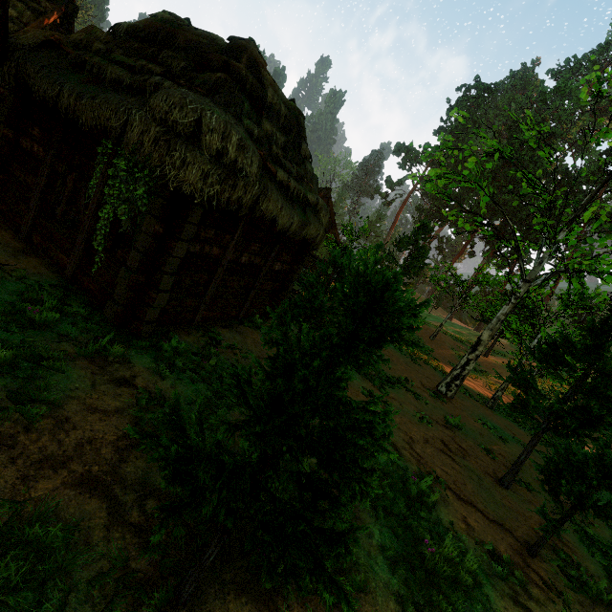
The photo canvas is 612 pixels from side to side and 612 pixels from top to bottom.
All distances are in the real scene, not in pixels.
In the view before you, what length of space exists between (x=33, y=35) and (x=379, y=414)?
33.6 ft

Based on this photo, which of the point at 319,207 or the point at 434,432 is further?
the point at 434,432

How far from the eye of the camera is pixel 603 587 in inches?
245

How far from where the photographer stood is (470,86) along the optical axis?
51.4m

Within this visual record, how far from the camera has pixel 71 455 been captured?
3.54 m

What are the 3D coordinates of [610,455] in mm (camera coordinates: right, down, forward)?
(5669, 2785, 5695)

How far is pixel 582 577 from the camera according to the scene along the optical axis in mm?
6484

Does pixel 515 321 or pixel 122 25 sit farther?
pixel 515 321

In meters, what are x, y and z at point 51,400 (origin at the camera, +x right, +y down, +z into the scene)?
(-3.29, 1.22, 3.95)

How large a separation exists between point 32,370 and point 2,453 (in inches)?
52.7

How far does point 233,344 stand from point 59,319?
12.3 feet

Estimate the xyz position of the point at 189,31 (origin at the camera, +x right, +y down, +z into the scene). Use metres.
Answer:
(-2.77, -6.55, 7.29)

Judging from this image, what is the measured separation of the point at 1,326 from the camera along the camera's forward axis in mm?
4562

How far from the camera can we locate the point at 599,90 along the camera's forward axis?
8.39m

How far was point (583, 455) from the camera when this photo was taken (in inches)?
230

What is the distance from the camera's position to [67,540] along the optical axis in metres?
2.83

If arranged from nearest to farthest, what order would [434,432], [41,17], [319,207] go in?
[319,207] < [434,432] < [41,17]

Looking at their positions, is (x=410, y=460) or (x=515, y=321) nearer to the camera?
(x=410, y=460)

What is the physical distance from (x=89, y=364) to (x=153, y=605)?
3.56 m

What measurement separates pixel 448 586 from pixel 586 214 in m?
10.3

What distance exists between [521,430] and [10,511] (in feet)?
58.9

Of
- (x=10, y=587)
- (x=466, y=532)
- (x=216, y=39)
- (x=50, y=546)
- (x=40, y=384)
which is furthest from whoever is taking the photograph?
(x=216, y=39)

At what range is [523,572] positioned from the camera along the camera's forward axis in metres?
5.87
